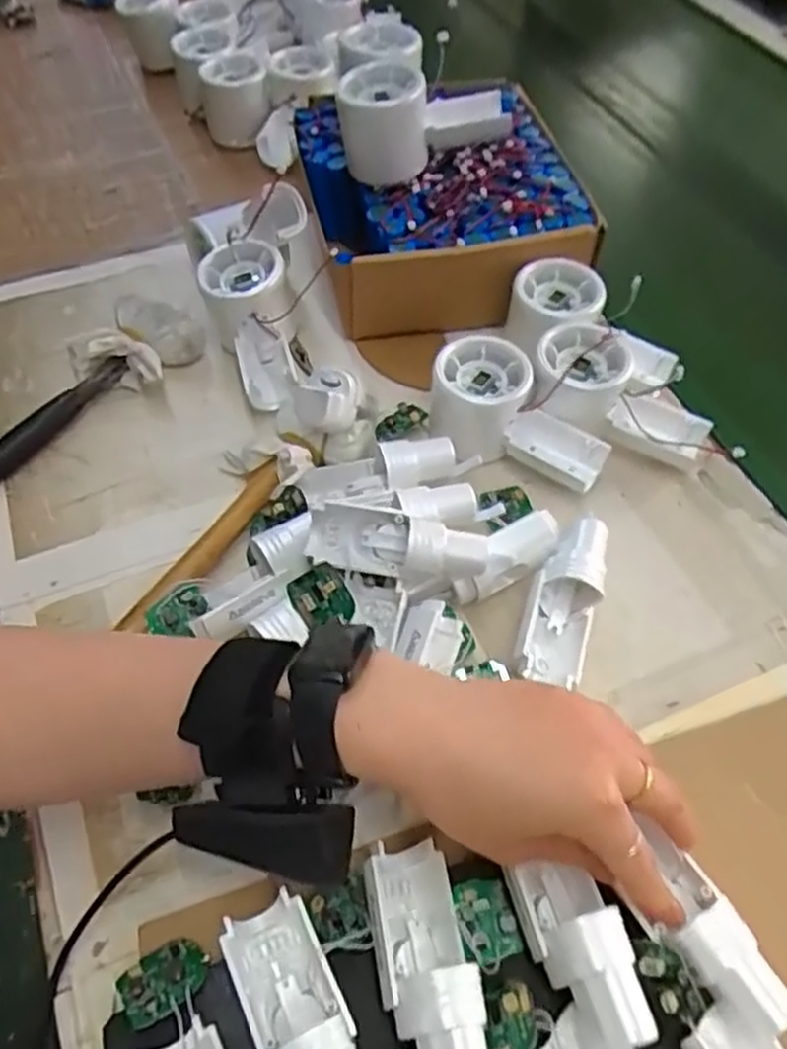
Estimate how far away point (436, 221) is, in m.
0.525
